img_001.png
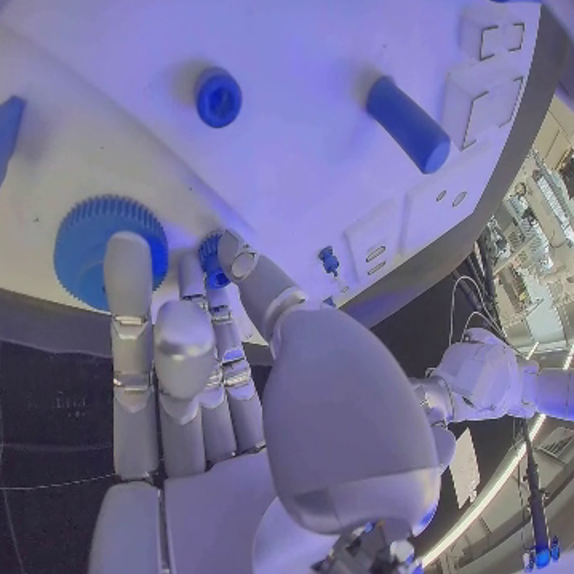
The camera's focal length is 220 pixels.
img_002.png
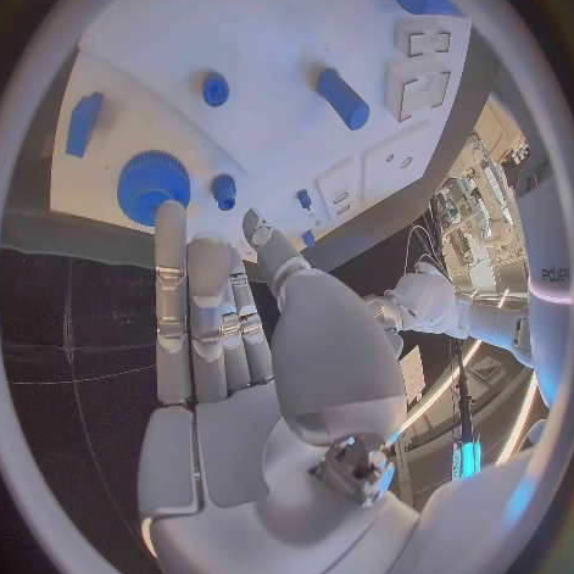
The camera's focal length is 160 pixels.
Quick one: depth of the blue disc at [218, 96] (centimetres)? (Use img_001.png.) 5.2
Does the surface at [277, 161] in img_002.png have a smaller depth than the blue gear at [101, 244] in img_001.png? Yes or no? no
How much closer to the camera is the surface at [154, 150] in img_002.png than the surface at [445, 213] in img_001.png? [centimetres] 14.7
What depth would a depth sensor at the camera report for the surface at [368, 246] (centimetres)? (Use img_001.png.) 20.9
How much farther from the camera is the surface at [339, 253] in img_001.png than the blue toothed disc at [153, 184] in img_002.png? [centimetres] 12.6
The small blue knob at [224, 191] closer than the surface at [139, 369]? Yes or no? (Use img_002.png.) yes
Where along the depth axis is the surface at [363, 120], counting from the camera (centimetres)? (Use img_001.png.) 9.6
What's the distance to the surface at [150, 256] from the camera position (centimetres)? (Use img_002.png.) 16.9
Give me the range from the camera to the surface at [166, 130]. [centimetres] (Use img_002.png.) 7.2
